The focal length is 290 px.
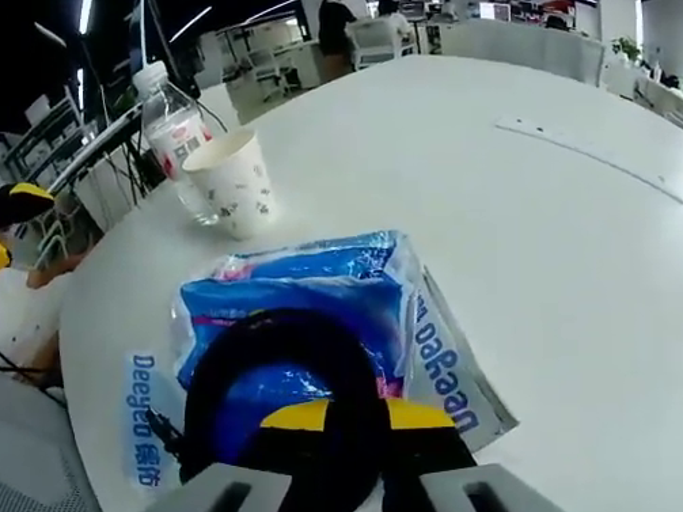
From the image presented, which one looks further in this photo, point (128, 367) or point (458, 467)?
point (128, 367)

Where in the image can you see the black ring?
(268,361)

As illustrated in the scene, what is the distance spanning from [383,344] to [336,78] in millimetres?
3744

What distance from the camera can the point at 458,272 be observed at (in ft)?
0.562

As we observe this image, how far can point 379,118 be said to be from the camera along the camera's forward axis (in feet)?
1.230

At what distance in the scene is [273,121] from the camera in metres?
0.481

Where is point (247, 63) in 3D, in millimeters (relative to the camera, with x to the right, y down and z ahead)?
(-1581, -3267, 3847)

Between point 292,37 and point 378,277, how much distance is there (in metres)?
5.338

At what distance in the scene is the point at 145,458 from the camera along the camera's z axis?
106mm

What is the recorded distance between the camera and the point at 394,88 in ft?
1.600

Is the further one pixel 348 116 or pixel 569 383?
pixel 348 116

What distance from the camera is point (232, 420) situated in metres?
0.114

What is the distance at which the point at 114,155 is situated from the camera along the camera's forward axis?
3.551ft

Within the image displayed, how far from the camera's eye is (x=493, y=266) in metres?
0.167

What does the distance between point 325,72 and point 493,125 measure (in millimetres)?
3847

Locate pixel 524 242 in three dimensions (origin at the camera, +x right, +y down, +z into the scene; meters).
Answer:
(0.130, -0.011, 0.175)

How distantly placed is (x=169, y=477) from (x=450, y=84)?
66.8 cm
